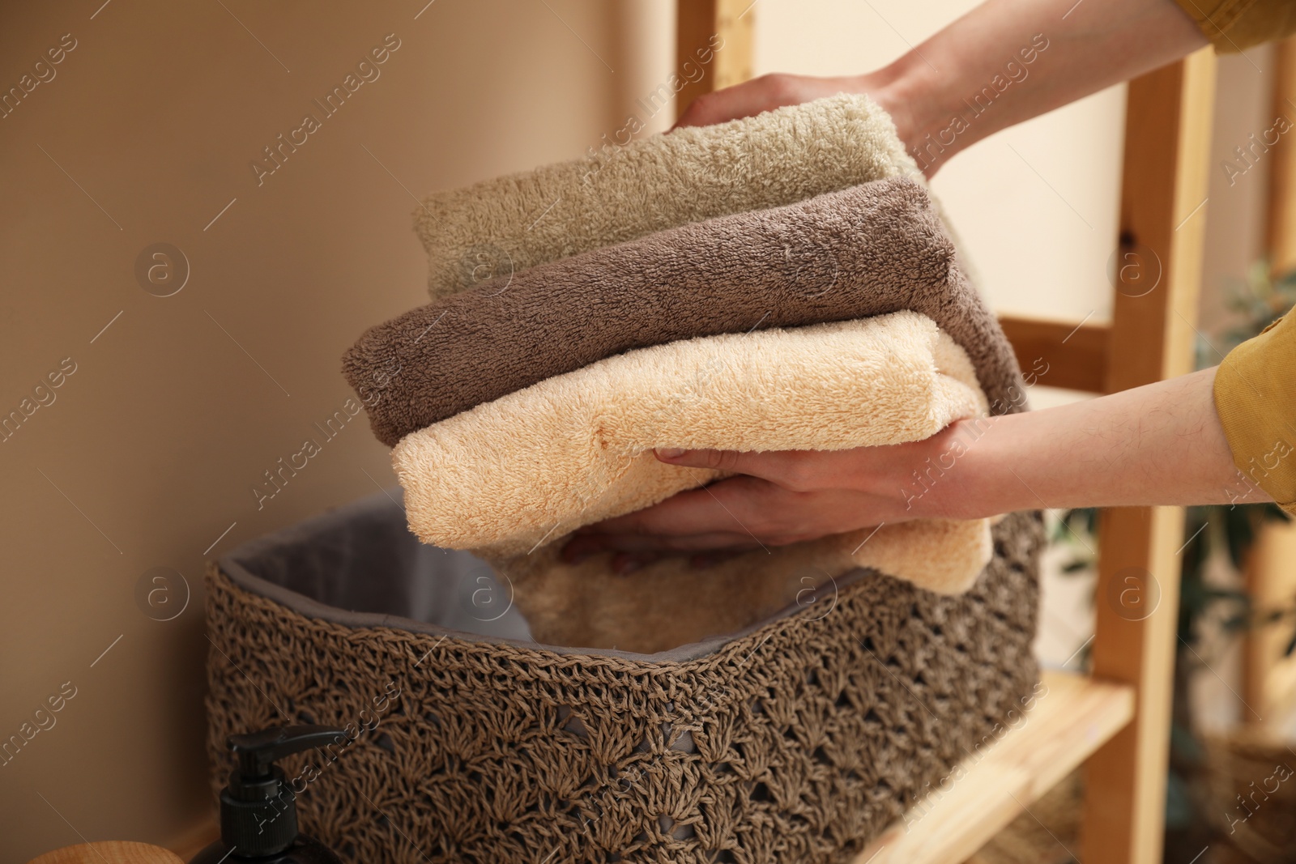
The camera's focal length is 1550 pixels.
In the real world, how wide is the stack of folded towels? Approximately 26.3 centimetres
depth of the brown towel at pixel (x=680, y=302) Approximately 66.3 centimetres
